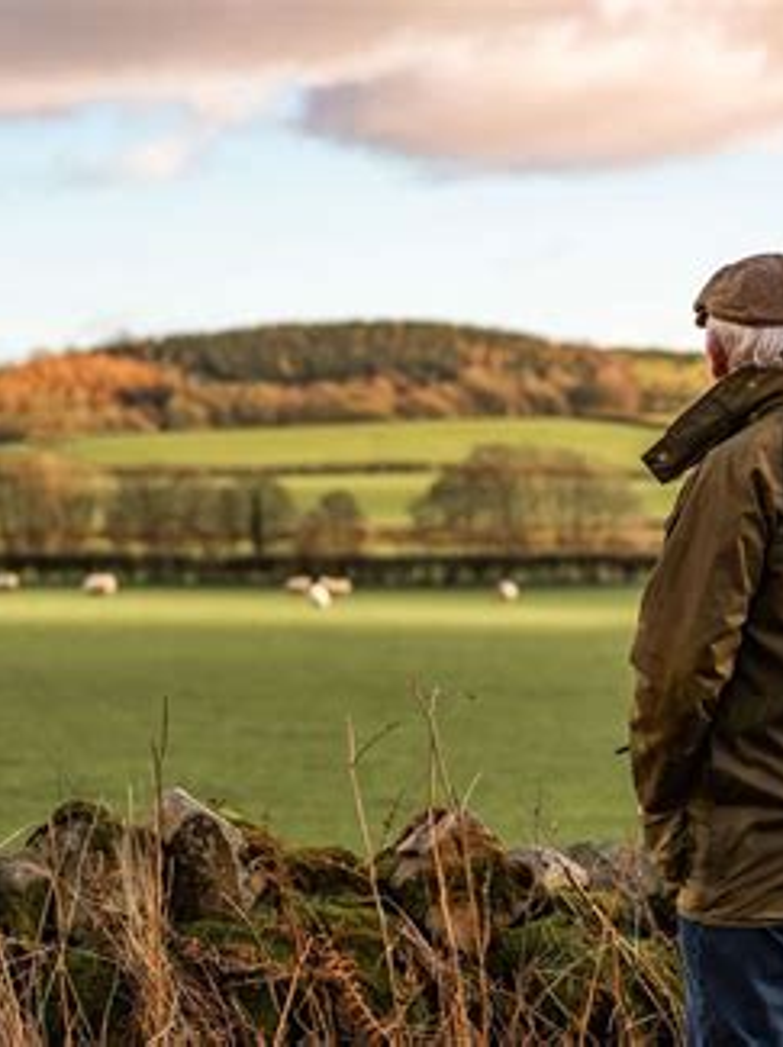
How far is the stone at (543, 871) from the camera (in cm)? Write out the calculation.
Opposite edges: (512, 869), (586, 870)
Physical size ~ 20.8 cm
Apparent size = sqrt((586 - 512)**2 + (870 - 869)**2) = 74 px
Focal length ~ 2500 px
Distance = focal length * physical size / apparent size = 2500 * 20.8 / 74 = 702.7 cm
